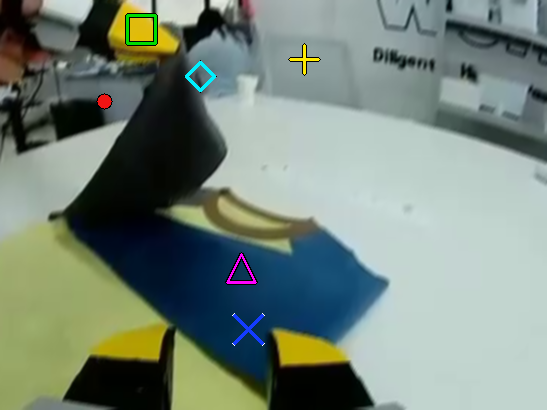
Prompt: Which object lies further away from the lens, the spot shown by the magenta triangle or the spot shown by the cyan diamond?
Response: spot shown by the cyan diamond

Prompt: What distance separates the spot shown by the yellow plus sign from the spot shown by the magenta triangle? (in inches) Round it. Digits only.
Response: 45

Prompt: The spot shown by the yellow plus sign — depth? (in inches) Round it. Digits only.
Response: 48

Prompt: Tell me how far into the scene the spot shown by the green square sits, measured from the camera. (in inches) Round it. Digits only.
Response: 6

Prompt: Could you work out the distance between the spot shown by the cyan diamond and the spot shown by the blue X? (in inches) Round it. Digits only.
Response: 84

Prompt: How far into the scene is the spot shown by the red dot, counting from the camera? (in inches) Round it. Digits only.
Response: 88

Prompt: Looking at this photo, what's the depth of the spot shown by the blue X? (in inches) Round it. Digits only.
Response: 9

